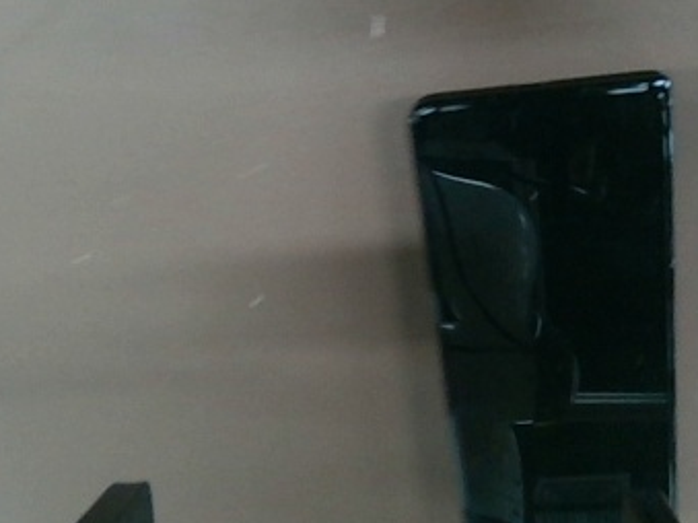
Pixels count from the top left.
Is the surface at <31, 470> or is the surface at <316, 95> the farther one from the camera? surface at <31, 470>
Which is closest to the camera between the surface at <48, 239> and the surface at <629, 173>? surface at <629, 173>
More than 500 mm between the camera and the surface at <93, 309>? no
Figure out the depth difference between the surface at <369, 379> and the closer surface at <235, 83>
Answer in millimeters. 37
What is the Euclidean distance between the surface at <629, 173> and the surface at <316, 95>? Answer in millimeters. 90
I want to know how far the surface at <235, 83> is from the surface at <48, 239>. Answer in millimeters. 79
